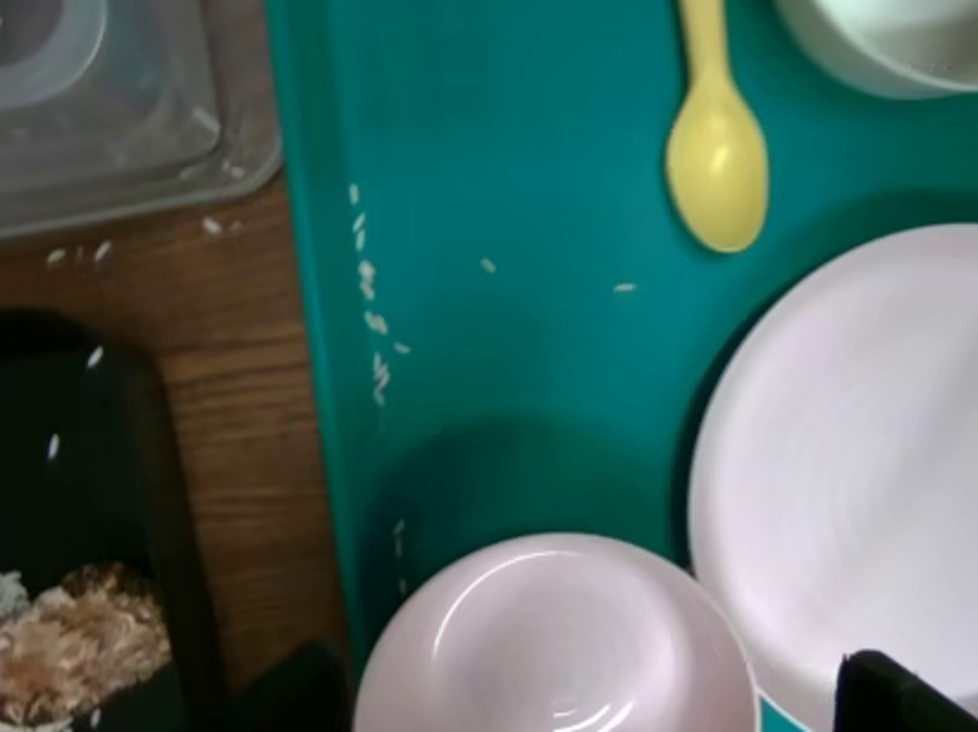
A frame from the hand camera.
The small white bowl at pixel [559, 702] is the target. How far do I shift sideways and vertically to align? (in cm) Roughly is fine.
Move 1 cm left and 13 cm down to align with the small white bowl at pixel [559, 702].
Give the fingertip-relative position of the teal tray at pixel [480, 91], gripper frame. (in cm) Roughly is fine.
Move 4 cm left, 5 cm up and 21 cm forward.
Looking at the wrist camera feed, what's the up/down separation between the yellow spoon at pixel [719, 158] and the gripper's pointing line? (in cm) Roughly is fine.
About 3 cm up.
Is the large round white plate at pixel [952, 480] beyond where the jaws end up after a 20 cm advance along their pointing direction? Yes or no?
No
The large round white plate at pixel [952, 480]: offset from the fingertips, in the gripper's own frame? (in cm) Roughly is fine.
The hand-frame displacement from the fingertips to the large round white plate at pixel [952, 480] is 13 cm right, 7 cm down and 17 cm forward.
